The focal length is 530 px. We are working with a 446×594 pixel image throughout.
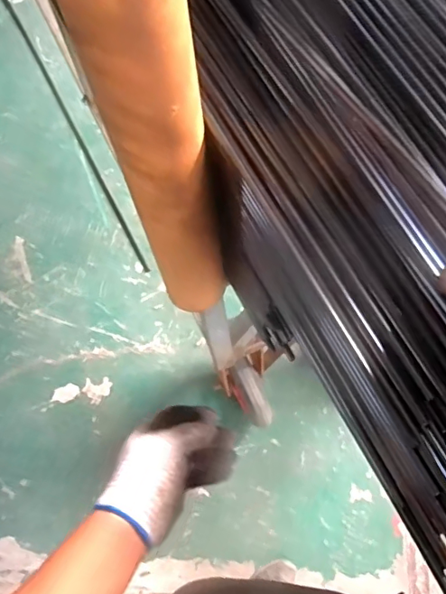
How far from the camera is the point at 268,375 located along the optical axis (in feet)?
5.113

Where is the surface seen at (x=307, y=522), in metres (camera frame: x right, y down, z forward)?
(0.227, 0.606, 1.340)

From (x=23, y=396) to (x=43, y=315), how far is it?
10.37 inches

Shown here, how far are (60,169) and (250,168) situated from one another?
155.6 centimetres

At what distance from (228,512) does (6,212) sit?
4.063ft

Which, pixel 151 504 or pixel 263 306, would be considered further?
pixel 263 306

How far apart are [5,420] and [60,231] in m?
0.640

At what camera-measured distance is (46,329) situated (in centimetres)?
167.8

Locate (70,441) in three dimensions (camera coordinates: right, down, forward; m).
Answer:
(-0.437, 0.424, 1.518)

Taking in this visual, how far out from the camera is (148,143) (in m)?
0.482

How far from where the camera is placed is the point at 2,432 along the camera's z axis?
5.133 ft

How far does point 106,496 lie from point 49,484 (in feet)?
3.571

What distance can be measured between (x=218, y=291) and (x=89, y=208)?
1192 millimetres

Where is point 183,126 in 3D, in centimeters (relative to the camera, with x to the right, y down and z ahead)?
(-3.2, -14.5, 48.2)

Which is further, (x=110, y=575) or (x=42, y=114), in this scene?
(x=42, y=114)

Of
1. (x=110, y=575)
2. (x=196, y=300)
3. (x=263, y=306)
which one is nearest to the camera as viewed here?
(x=110, y=575)

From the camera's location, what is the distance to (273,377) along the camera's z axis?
5.069ft

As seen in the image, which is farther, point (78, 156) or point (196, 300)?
point (78, 156)

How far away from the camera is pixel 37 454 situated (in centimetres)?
152.0

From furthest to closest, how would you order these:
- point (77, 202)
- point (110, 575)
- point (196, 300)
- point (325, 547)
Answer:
point (77, 202) > point (325, 547) > point (196, 300) > point (110, 575)

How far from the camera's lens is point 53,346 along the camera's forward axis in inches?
64.92

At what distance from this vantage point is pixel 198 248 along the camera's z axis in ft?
2.207

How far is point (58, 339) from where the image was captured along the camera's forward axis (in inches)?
65.43
